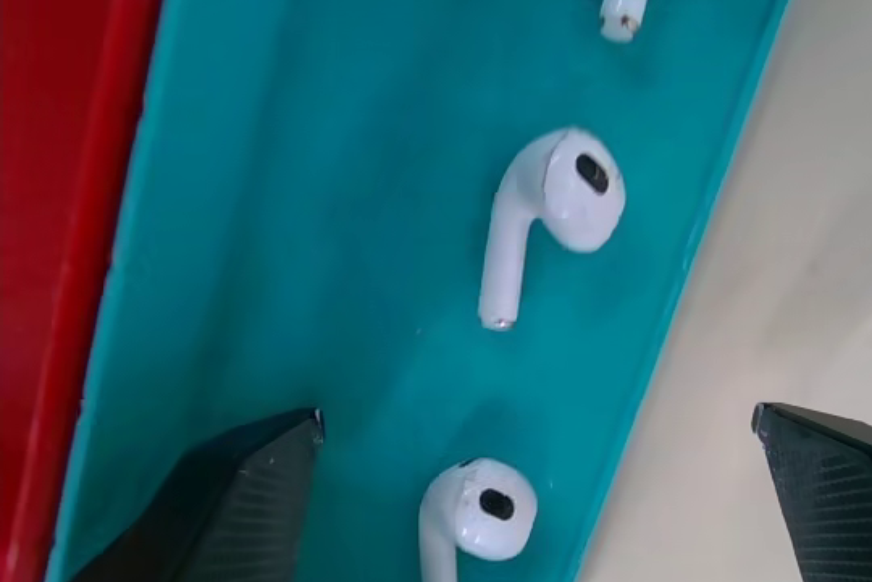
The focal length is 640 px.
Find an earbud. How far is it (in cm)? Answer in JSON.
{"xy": [478, 510], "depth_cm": 11.2}
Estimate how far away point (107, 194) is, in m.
0.071
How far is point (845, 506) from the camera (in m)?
0.078
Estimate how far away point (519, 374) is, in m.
0.121
